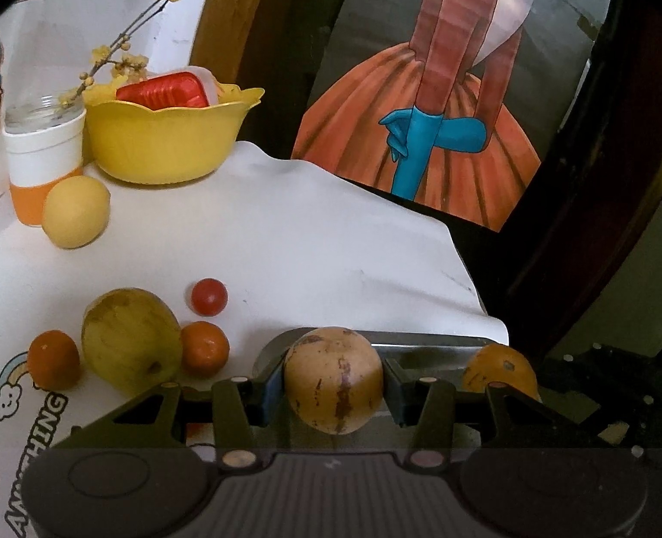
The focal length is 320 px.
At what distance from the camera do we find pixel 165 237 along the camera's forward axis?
0.244m

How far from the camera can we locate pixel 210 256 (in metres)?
0.243

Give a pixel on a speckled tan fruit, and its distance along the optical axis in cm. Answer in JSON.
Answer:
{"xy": [333, 380], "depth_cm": 12.1}

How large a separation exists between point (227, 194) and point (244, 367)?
0.697ft

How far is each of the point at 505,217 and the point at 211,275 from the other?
81.1 cm

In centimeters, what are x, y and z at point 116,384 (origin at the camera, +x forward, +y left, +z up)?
(11.4, 9.8, -5.1)

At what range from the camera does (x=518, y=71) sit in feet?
1.762

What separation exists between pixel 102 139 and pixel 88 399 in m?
0.231

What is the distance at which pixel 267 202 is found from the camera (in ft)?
1.110

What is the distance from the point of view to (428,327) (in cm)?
25.2

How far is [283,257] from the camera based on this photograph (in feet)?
0.897

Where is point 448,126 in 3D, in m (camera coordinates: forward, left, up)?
(0.635, -0.260, 0.322)

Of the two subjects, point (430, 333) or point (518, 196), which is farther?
point (518, 196)

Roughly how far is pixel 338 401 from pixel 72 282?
200mm

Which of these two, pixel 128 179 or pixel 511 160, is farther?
pixel 511 160

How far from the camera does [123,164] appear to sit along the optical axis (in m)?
0.249

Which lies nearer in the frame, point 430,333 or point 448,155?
point 430,333

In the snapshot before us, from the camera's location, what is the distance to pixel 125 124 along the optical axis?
0.212 m
